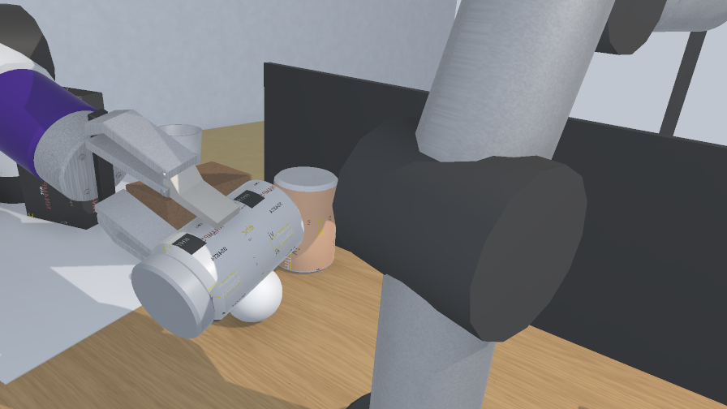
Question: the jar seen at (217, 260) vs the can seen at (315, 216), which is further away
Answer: can

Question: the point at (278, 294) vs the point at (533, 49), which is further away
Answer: point at (278, 294)

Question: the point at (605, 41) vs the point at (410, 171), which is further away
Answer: point at (605, 41)

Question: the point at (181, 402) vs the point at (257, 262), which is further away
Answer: point at (181, 402)

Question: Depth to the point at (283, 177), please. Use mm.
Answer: 557

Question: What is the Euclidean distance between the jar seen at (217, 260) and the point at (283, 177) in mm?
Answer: 265

